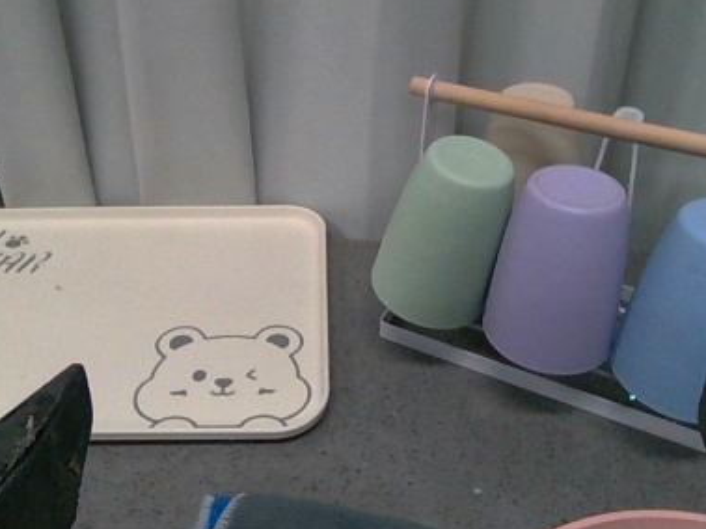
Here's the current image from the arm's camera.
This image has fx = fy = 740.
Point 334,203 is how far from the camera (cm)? 65.9 centimeters.
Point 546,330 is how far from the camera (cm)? 42.9 centimeters.
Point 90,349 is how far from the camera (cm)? 52.4 centimeters.
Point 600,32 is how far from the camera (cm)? 56.1 centimeters.
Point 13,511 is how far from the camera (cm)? 7.6 centimeters.
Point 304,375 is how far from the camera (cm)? 50.7 centimeters.
